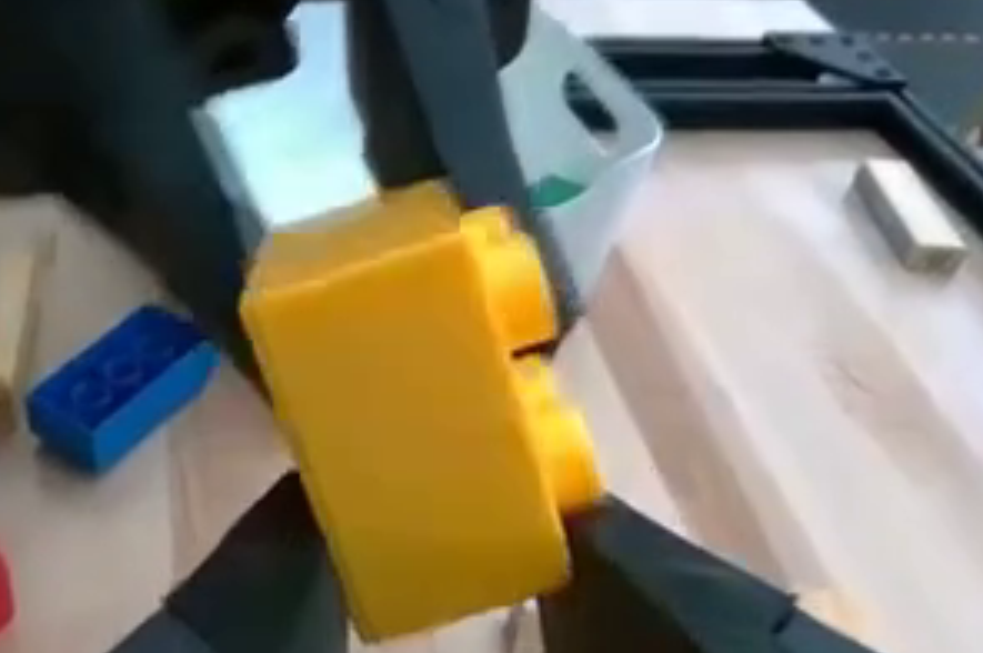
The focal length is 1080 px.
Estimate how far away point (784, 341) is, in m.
0.455
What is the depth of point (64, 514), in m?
0.352
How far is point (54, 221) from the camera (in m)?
0.476
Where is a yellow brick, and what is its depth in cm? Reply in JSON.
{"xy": [398, 291], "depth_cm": 8.4}
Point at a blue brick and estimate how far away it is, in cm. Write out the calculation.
Position in the image: (131, 381)
Endpoints: (88, 347), (156, 429)
Size in the image = √((156 − 88)² + (429 − 347)²) = 107 px
Real size ≈ 3.8 cm
Depth = focal length × real size ÷ size in the image = 1080 × 3.8 ÷ 107 = 38.4 cm
